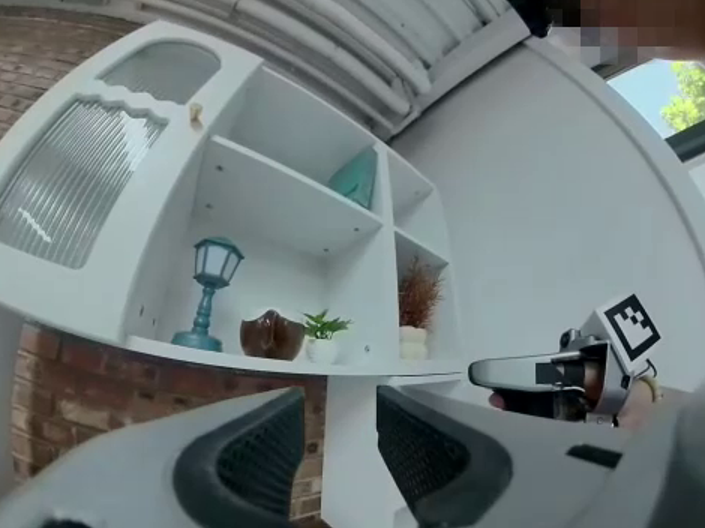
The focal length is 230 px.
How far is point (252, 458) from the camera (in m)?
0.069
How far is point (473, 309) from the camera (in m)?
0.762
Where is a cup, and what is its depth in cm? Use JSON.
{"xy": [270, 336], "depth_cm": 29.7}
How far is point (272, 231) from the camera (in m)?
0.548
